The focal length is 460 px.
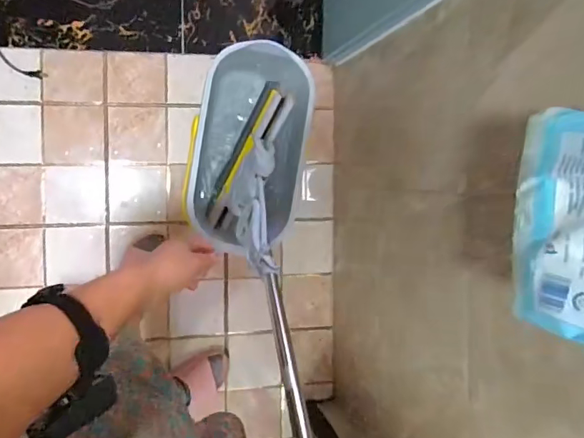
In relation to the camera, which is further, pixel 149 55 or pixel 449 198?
pixel 149 55

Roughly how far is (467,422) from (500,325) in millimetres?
215

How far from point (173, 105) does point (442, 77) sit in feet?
2.13

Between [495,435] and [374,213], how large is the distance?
18.56 inches

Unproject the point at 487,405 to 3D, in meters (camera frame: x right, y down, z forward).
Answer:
(0.283, 0.271, 0.740)

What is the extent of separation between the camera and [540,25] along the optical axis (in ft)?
1.94

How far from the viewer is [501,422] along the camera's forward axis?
71.5cm

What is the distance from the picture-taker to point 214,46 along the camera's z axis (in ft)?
3.71

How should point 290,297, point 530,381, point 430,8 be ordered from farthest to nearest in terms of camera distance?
1. point 290,297
2. point 430,8
3. point 530,381

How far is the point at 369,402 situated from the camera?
111.1cm

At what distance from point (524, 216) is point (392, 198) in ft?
1.62

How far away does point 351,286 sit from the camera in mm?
1178

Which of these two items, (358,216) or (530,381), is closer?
(530,381)

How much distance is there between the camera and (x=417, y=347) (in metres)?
0.92

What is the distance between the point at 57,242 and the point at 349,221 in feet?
2.38

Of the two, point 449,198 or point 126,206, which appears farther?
point 126,206

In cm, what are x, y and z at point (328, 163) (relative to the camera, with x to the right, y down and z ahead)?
(9.7, -15.2, 127.0)

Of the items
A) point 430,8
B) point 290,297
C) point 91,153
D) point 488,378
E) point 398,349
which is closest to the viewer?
point 488,378

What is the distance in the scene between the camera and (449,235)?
2.609 ft

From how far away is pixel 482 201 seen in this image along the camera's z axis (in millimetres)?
694

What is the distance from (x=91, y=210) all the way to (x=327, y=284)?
25.34 inches

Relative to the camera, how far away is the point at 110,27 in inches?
41.90

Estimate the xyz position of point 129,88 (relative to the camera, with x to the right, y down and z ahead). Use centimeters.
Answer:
(-40.5, -32.4, 108.9)
